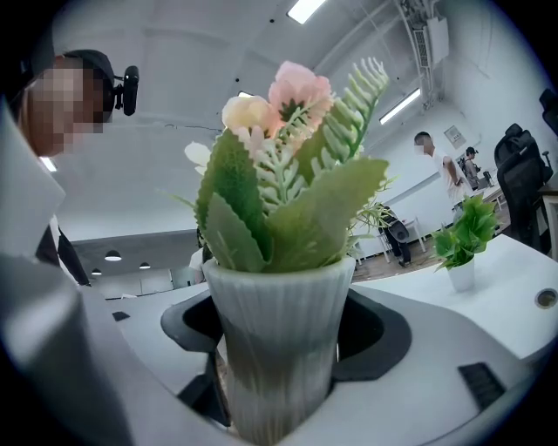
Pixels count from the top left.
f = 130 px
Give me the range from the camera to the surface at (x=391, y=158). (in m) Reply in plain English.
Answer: It's about 3.1 m away.
